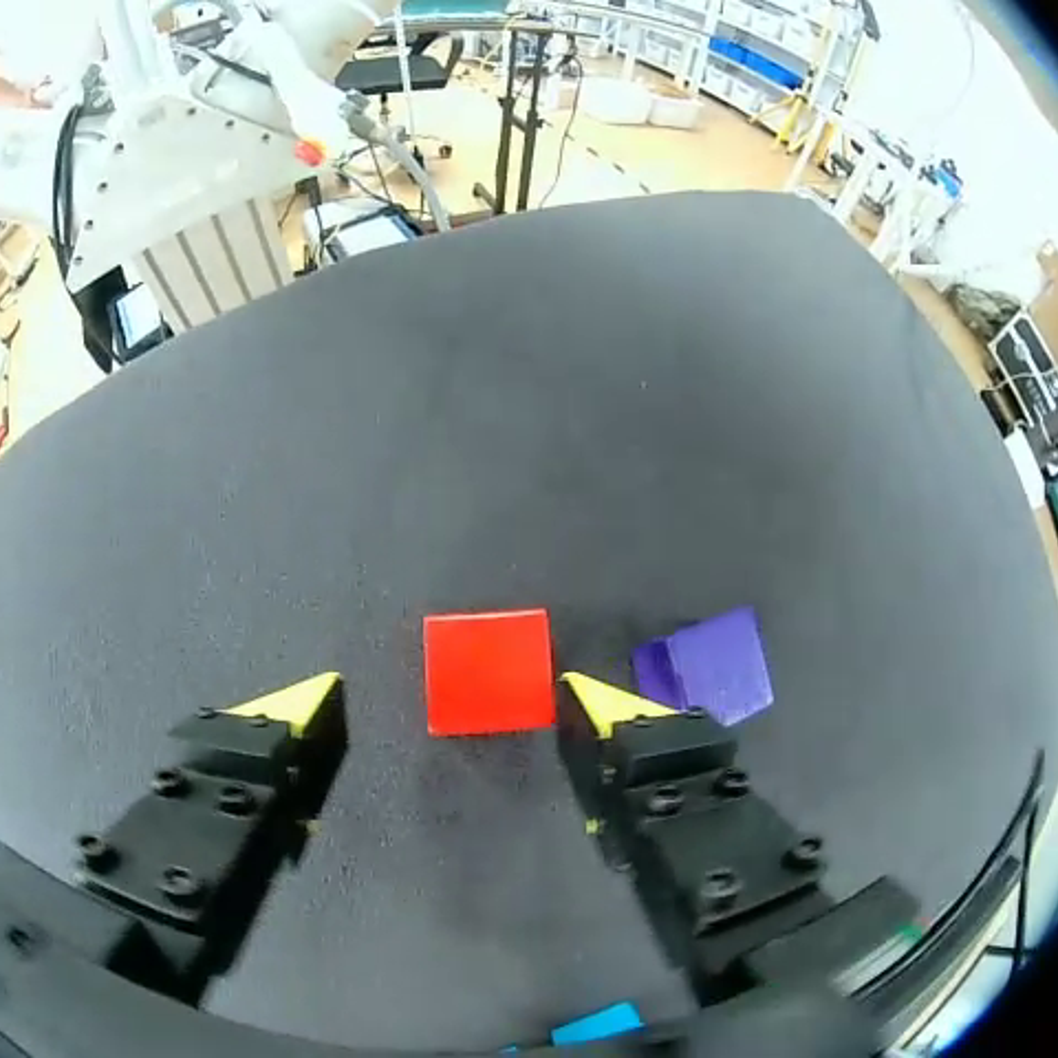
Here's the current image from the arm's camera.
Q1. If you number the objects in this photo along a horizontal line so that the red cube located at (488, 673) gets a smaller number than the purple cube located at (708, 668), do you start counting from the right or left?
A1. left

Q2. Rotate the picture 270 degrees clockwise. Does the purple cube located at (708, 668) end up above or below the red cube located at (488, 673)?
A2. above

